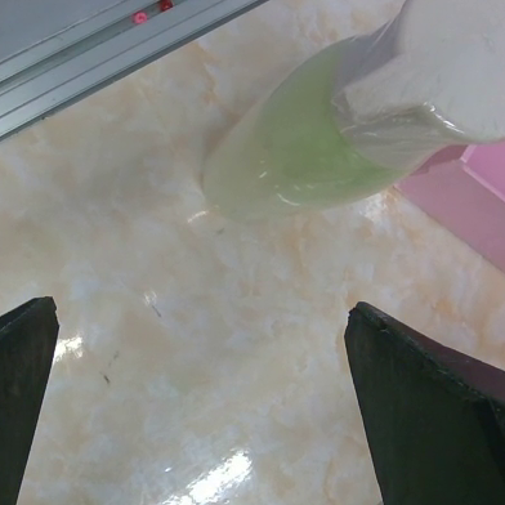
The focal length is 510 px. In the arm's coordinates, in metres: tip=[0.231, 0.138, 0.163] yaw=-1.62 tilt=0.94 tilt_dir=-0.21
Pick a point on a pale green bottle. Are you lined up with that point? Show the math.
Pale green bottle: at (461, 70)
Where the gripper would land if it went straight down: (145, 296)
Error right in the image: about 0.061 m
Error up in the image: about 0.064 m
Image right, in the arm's axes = (cos(yaw), sin(yaw)) = (cos(-1.62), sin(-1.62)) = (-0.049, -0.999)
Image up, in the arm's axes = (-sin(yaw), cos(yaw)) = (0.999, -0.049)
Move = error right * image right + error up * image up = 0.061 * (-0.049, -0.999) + 0.064 * (0.999, -0.049) = (0.061, -0.064) m
New position = tip + move = (0.231, 0.138) + (0.061, -0.064) = (0.292, 0.074) m
Length of the move = sqrt(0.061^2 + (-0.064)^2) = 0.088 m
Lined up (within 0.02 m)? 0.088 >= 0.02, so no
